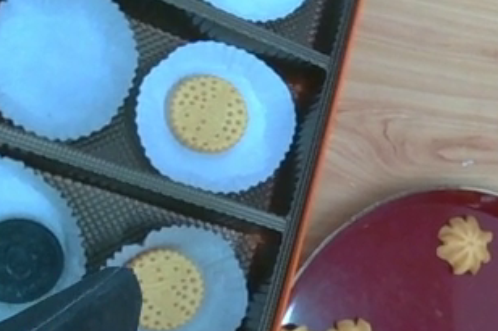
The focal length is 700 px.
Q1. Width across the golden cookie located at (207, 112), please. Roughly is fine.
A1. 2 inches

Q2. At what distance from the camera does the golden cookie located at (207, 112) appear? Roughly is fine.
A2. 17 inches

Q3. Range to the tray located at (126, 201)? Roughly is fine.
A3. 16 inches

